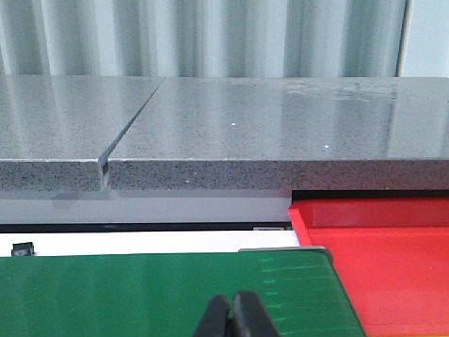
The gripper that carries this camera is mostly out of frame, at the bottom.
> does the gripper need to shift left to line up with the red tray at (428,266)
Nope.
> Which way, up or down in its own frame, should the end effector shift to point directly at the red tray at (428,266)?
Down.
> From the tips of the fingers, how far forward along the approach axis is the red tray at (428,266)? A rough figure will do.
13in.
